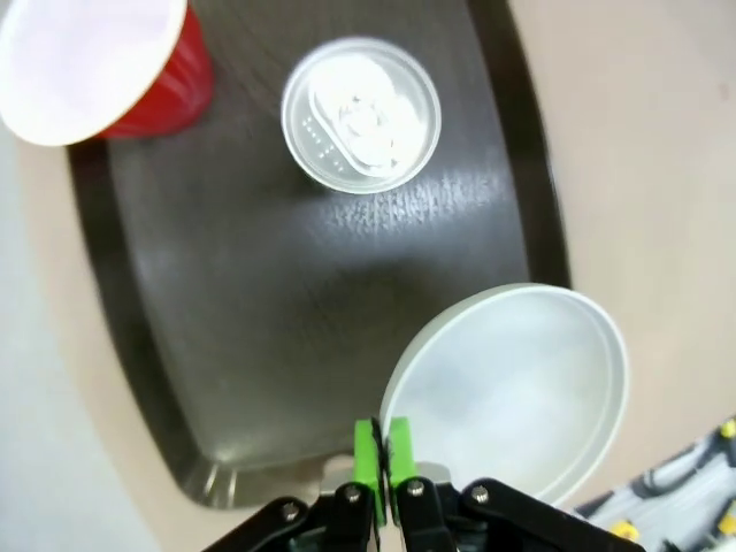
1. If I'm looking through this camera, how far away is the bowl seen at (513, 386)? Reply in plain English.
Close to 16.2 centimetres.
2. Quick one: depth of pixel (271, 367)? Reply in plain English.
That's 26.6 centimetres.
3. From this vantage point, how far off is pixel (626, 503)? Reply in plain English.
58.8 centimetres, roughly.
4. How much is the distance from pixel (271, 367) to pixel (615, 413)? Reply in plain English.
Somewhere around 20.4 centimetres.
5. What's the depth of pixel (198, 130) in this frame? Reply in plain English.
That's 22.8 centimetres.
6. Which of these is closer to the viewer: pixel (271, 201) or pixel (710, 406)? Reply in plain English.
It looks like pixel (271, 201) is nearer.
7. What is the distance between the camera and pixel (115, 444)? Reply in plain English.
It's 26.0 centimetres away.
